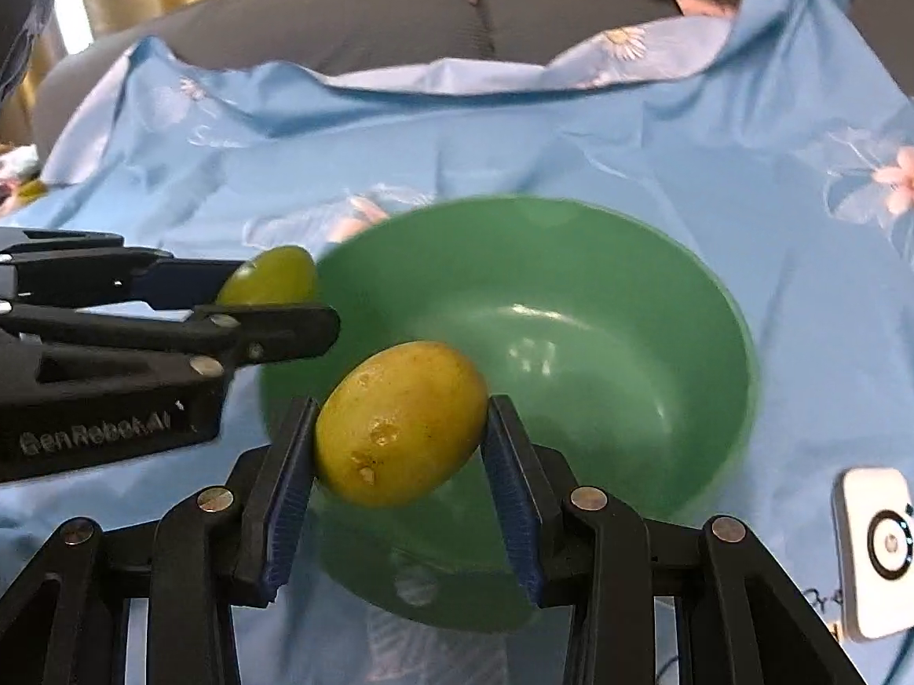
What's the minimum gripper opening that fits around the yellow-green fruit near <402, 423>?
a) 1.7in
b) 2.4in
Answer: a)
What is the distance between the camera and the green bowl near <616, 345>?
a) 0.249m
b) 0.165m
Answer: a)
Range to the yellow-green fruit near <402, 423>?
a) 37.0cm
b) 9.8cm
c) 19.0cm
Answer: b)
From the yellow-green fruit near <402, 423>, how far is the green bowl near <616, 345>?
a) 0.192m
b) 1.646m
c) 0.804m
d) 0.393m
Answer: a)
